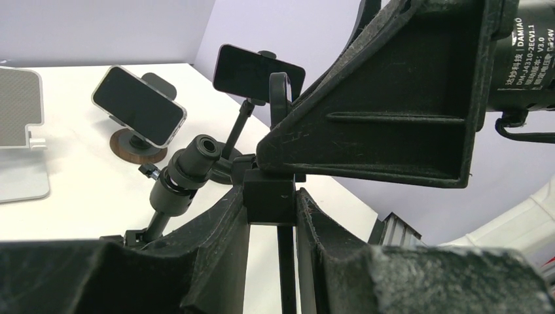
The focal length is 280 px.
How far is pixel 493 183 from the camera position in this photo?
61.6cm

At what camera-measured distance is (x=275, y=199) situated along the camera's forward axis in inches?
4.97

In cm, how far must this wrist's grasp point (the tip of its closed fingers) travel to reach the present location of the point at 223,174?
40.0

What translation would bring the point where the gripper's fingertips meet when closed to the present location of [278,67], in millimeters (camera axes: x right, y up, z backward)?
(0, 164, -299)

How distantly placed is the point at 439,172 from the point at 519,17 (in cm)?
8.7

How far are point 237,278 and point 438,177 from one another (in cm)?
8.6

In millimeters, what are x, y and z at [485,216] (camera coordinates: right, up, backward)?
(466, -128, -642)

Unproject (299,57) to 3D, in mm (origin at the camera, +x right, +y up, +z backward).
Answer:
(46, 264, -731)

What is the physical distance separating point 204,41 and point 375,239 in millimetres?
724

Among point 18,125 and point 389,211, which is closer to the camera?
point 18,125

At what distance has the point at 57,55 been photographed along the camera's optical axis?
564 mm

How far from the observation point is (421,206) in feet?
2.305

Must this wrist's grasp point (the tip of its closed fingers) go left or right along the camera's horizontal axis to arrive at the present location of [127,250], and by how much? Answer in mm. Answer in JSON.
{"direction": "left", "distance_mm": 17}

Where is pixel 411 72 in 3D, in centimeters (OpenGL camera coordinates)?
(4.9, 3.2, -10.5)

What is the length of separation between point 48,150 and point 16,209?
11.1 cm

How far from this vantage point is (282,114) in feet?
0.409

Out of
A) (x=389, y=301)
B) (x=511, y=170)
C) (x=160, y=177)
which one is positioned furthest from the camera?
(x=511, y=170)

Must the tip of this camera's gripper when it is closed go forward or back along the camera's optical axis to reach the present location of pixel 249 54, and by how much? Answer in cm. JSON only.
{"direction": "forward", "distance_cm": 27.8}

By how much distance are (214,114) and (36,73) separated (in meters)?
0.392

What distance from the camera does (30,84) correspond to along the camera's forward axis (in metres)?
0.340

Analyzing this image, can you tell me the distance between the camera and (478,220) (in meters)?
0.652

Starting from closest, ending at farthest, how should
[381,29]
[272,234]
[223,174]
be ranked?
[381,29] < [272,234] < [223,174]

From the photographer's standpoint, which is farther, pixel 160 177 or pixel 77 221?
pixel 77 221

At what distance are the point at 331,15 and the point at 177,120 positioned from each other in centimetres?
45.6

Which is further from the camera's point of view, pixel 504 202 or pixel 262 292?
pixel 504 202

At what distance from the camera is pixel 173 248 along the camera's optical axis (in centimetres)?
6.9

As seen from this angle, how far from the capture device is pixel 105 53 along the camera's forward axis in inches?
25.22
